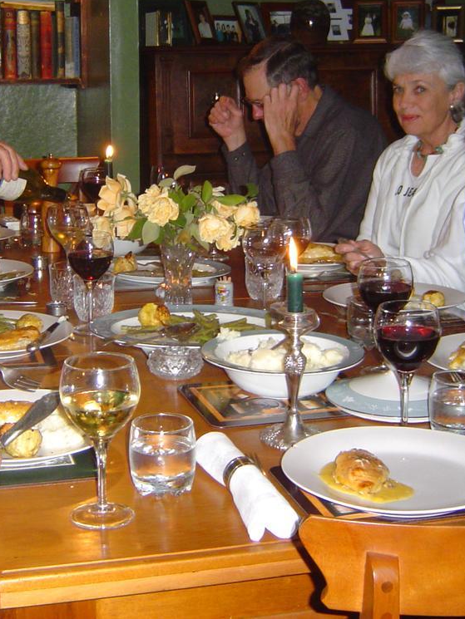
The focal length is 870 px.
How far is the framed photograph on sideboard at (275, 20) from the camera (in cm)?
523.0
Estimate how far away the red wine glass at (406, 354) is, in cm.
129.9
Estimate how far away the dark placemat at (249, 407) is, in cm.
139.9
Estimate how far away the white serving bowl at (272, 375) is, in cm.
138.5
